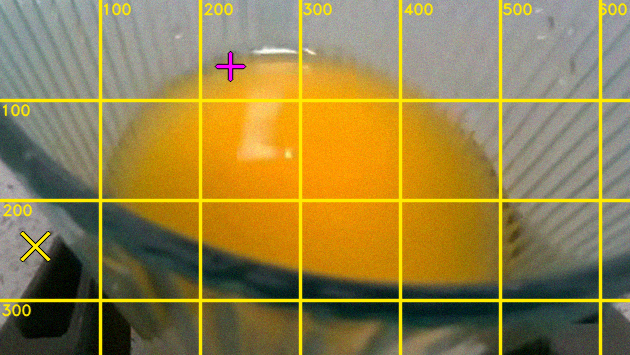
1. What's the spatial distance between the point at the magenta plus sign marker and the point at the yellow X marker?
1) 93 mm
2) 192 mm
1
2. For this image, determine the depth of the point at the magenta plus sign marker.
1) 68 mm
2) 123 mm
2
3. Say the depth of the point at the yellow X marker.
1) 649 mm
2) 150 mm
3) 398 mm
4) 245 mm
2
